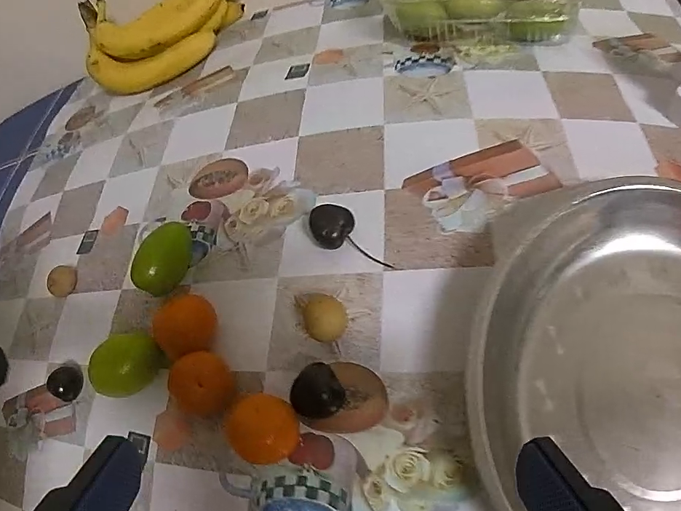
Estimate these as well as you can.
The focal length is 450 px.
Q1. The orange at [260, 428] doesn't move. Which way, right or left, does the steel bowl at [644, 329] need to travel in the image to reach it?
A1. left

Q2. Does the orange at [260, 428] come in wider than 8.6 cm? Return a boolean.
A2. false

Q3. Take the orange at [260, 428] as the reference point: in the frame, is the steel bowl at [644, 329] up or down from it?
A3. up

